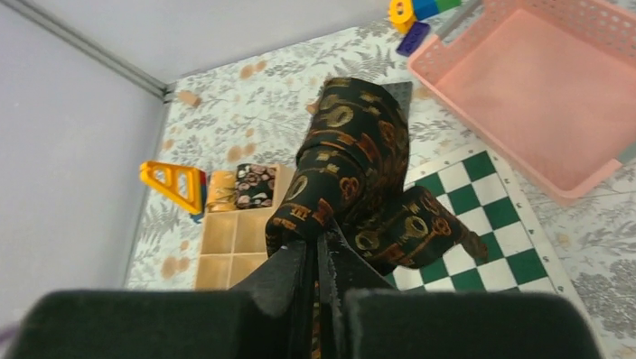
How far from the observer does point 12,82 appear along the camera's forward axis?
75.9 cm

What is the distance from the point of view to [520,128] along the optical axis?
540mm

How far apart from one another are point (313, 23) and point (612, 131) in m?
0.54

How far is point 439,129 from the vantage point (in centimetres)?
60.3

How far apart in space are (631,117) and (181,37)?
821 mm

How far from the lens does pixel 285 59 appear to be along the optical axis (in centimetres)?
82.8

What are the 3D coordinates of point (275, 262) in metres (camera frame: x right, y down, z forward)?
(-0.011, 0.020, 0.097)

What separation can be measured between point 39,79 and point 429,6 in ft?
2.58

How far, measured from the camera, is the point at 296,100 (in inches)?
30.43

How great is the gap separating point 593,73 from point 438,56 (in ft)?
0.67

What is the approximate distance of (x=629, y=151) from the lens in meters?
0.40

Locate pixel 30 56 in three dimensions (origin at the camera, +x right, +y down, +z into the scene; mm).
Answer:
(-589, -252, 789)

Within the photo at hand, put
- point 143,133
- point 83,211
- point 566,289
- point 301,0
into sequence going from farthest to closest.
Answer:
point 143,133 > point 83,211 > point 301,0 > point 566,289

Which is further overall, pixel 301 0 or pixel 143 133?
pixel 143 133

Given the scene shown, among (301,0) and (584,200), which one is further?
(301,0)

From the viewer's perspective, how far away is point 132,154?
3.219 feet

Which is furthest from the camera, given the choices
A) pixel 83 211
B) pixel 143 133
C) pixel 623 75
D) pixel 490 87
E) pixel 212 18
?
pixel 143 133

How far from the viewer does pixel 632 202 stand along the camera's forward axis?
452 millimetres

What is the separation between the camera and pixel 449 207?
555 millimetres

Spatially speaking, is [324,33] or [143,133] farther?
[143,133]

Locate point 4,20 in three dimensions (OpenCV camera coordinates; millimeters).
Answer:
(-614, -312, 753)

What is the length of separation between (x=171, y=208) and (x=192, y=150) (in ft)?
0.46
